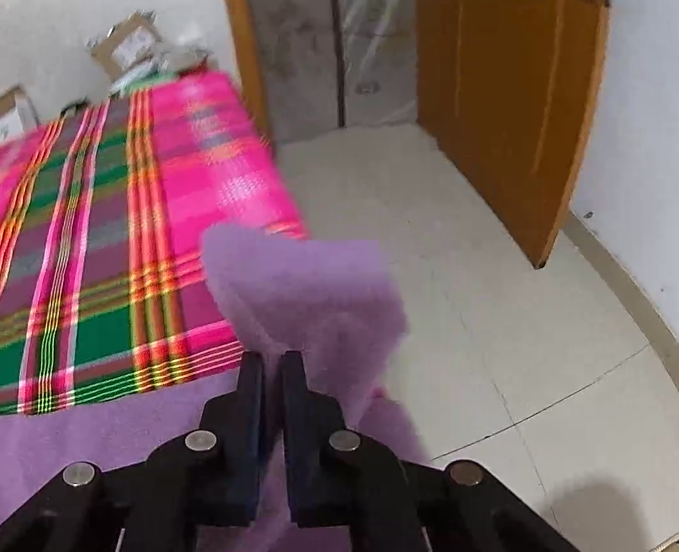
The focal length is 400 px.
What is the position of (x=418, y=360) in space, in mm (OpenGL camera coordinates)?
(210, -217, -998)

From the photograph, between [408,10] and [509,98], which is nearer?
[509,98]

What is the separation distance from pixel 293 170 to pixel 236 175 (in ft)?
4.467

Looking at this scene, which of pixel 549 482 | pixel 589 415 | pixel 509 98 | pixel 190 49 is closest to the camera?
pixel 549 482

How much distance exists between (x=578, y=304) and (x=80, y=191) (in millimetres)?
1282

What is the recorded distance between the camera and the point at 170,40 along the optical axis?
3.483ft

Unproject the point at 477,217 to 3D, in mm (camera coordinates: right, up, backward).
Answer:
(508, 204, -1372)

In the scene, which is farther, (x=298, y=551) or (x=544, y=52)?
(x=544, y=52)

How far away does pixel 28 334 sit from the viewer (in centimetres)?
18.9

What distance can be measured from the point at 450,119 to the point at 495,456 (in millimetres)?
1284

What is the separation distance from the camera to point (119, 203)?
28.3 cm

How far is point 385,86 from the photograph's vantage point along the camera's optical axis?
1.726 m

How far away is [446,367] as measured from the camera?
98.1cm

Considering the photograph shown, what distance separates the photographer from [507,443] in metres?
0.826

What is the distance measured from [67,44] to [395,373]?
1.461 metres

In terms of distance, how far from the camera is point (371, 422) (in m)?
0.167

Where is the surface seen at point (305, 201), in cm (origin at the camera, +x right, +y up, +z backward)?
(-12.3, 27.9, -145.7)

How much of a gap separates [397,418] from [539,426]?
886 millimetres

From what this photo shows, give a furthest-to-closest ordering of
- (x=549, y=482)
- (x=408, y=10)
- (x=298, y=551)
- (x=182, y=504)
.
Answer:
(x=408, y=10) → (x=549, y=482) → (x=298, y=551) → (x=182, y=504)

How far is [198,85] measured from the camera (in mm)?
480

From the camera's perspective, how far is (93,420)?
0.146 m

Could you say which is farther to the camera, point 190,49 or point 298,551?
point 190,49

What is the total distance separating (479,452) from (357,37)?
5.338 feet
